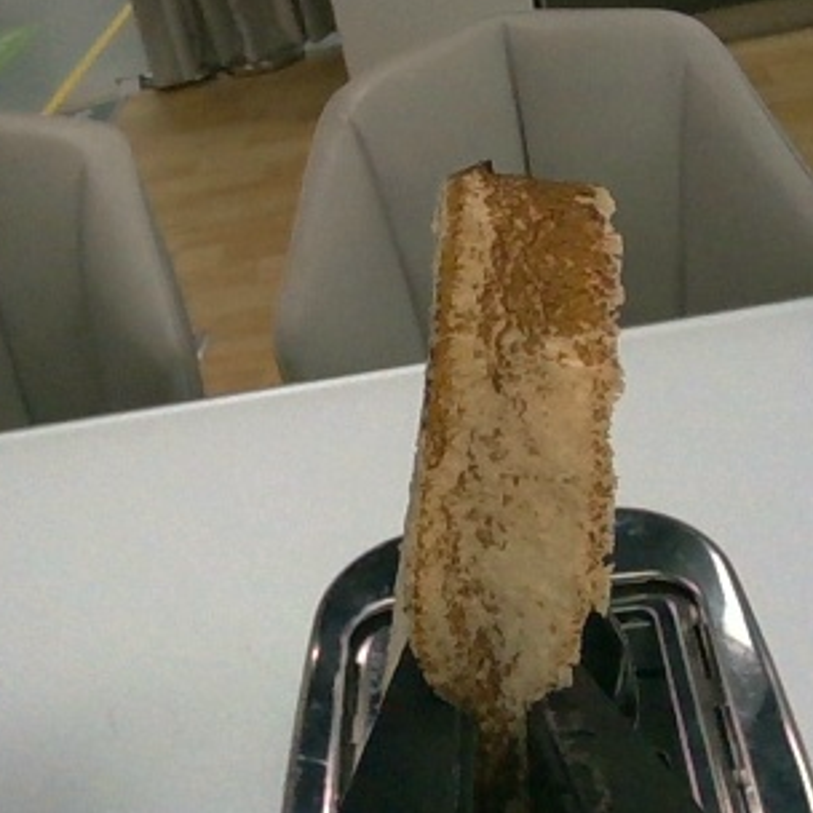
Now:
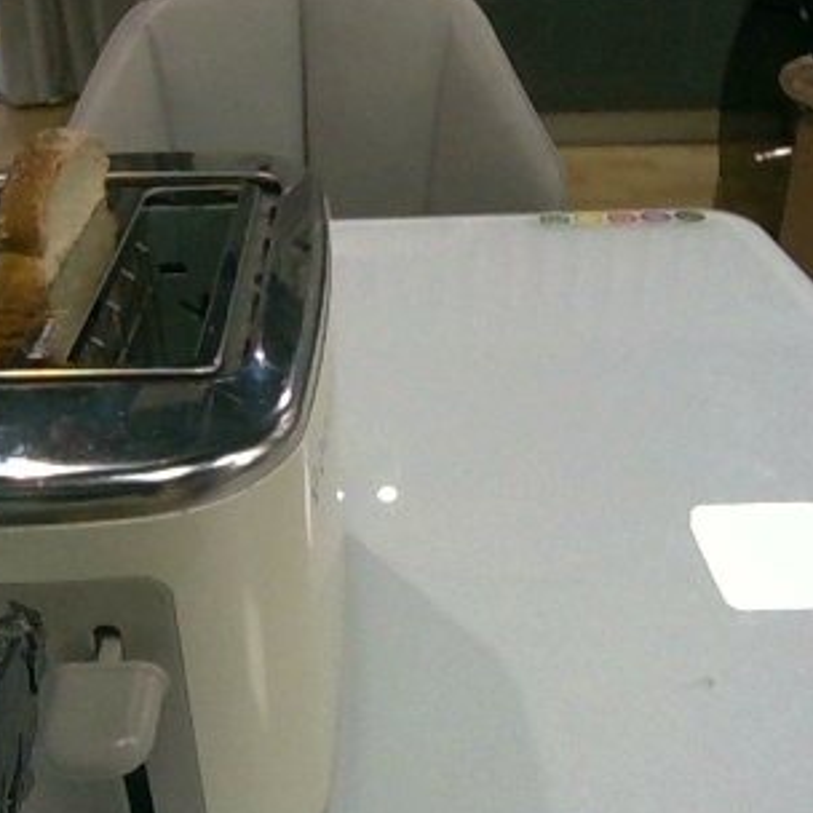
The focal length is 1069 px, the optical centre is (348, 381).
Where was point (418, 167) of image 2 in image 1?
[665, 225]
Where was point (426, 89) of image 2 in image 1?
[666, 141]
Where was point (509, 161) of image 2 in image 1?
[775, 215]
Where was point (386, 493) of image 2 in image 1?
hidden
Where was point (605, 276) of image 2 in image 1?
out of view
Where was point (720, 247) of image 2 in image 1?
out of view
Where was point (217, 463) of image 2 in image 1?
out of view
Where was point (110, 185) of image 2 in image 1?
hidden
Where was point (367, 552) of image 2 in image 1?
out of view
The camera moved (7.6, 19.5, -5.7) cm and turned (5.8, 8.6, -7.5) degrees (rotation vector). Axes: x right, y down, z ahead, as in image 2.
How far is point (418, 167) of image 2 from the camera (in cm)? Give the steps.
Match in image 1: (665, 225)
Lens distortion: small
Corrected for the turn = (665, 225) rotated by (-5.8, -8.6, 7.5) degrees = (505, 368)
Shift in y = 368 - 167 = 201 px
Pixels from centre = 368 - 381 = -13 px
Depth = (focal length * move down - pixels from centre * move ahead) / shift = (1069 * 19.5 - (-13) * (-5.7)) / 201 = (20845.5 - 74.1) / 201 = 20771.4 / 201 = 103.3 cm
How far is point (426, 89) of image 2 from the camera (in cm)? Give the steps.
Match in image 1: (666, 141)
Lens distortion: small
Corrected for the turn = (666, 141) rotated by (-5.8, -8.6, 7.5) degrees = (514, 289)
Shift in y = 289 - 89 = 200 px
Pixels from centre = 289 - 381 = -92 px
Depth = (focal length * move down - pixels from centre * move ahead) / shift = (1069 * 19.5 - (-92) * (-5.7)) / 200 = (20845.5 - 524.4) / 200 = 20321.1 / 200 = 101.6 cm
